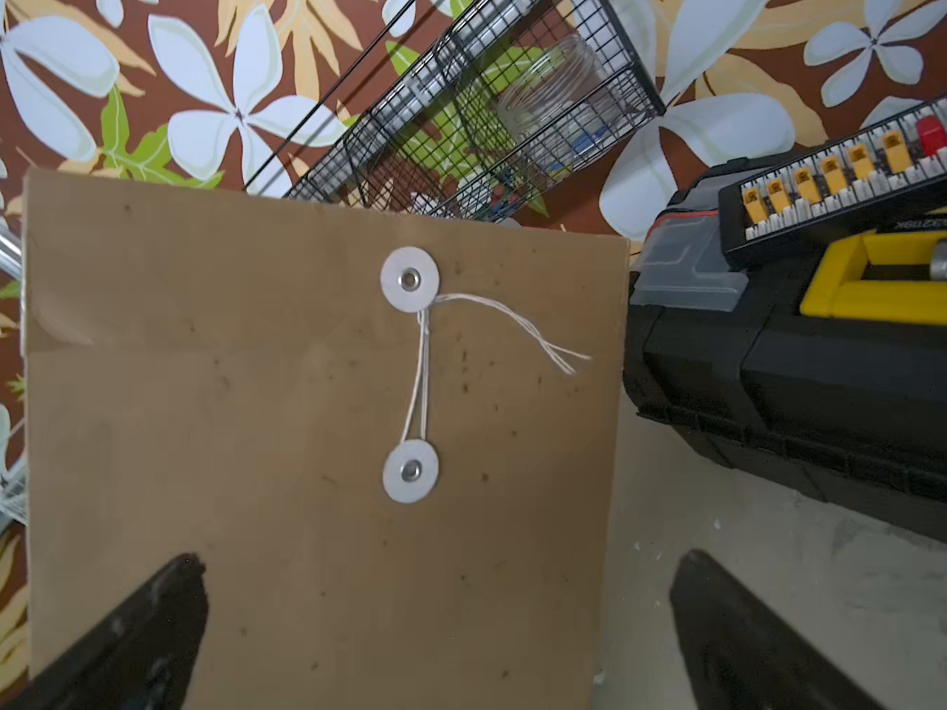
[INFO] gripper lateral delta to the brown kraft-paper file bag at (318, 399): 42 millimetres left.
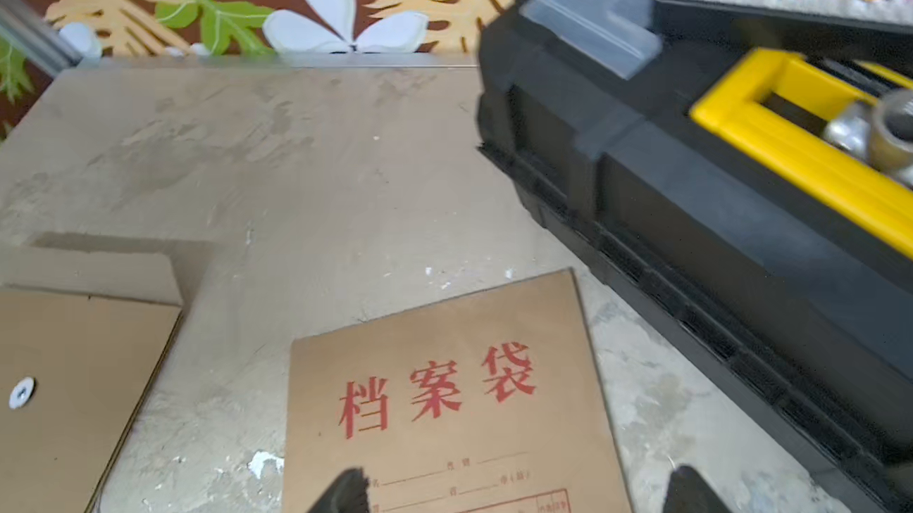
[INFO] gripper lateral delta to the black toolbox at (827, 171): 126 millimetres right.
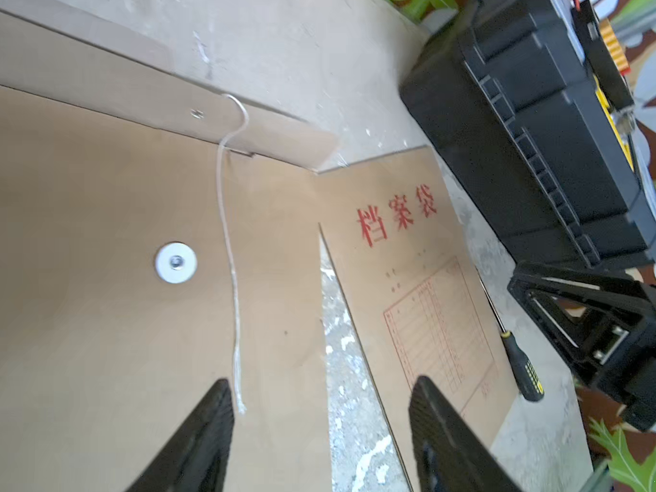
[INFO] gripper lateral delta to the white button at (176, 262): 98 millimetres left.
